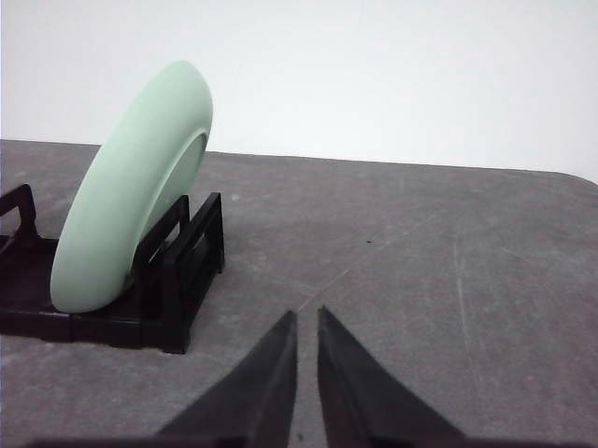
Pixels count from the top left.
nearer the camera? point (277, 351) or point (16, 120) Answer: point (277, 351)
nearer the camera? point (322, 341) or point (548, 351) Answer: point (322, 341)
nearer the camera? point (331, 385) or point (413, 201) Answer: point (331, 385)
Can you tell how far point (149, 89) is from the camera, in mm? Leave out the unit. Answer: 244
